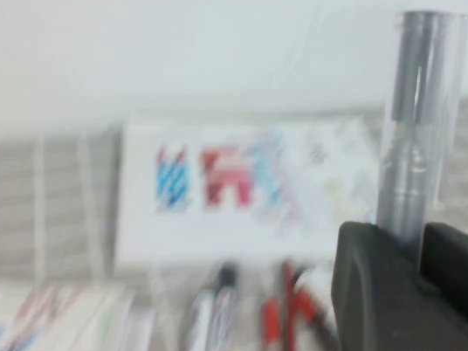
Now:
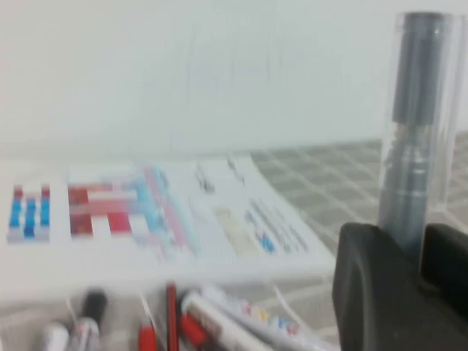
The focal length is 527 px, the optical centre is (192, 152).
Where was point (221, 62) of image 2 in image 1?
[341, 30]
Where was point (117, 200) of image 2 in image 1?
[241, 168]
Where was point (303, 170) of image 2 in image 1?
hidden
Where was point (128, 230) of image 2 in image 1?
[253, 203]
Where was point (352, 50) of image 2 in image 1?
out of view
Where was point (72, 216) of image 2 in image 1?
[205, 184]
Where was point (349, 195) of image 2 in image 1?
[454, 169]
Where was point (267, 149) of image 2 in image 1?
[378, 109]
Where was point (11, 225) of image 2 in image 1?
[158, 191]
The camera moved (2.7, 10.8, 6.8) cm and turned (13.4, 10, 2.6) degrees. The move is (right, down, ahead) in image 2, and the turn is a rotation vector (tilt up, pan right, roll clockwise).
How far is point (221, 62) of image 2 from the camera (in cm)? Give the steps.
In image 1: (341, 30)
Lens distortion: small
With the camera's turn undone = (341, 30) rotated by (-13.4, -10, -2.6) degrees = (240, 153)
Disparity in y = 153 - 62 = 91 px
Pixels from centre = 153 - 152 = 1 px
Depth = (focal length * move down - pixels from centre * move ahead) / disparity = (527 * 10.8 - 1 * 6.8) / 91 = (5691.6 - 6.8) / 91 = 5684.8 / 91 = 62.5 cm
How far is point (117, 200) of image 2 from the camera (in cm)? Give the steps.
In image 1: (241, 168)
Lens distortion: small
With the camera's turn undone = (241, 168) rotated by (-13.4, -10, -2.6) degrees = (152, 295)
Disparity in y = 295 - 200 = 95 px
Pixels from centre = 295 - 152 = 143 px
Depth = (focal length * move down - pixels from centre * move ahead) / disparity = (527 * 10.8 - 143 * 6.8) / 95 = (5691.6 - 972.4) / 95 = 4719.2 / 95 = 49.7 cm
